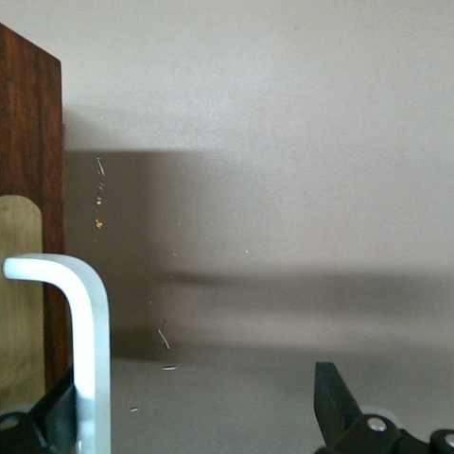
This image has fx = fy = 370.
Q: Left of the end effector or right of it, where's the white U-shaped bar handle?
A: Left.
Q: I'd like to know the vertical offset, gripper frame, from my fingers' line to the white U-shaped bar handle. Give it in millimetres.
A: Up by 51 mm.
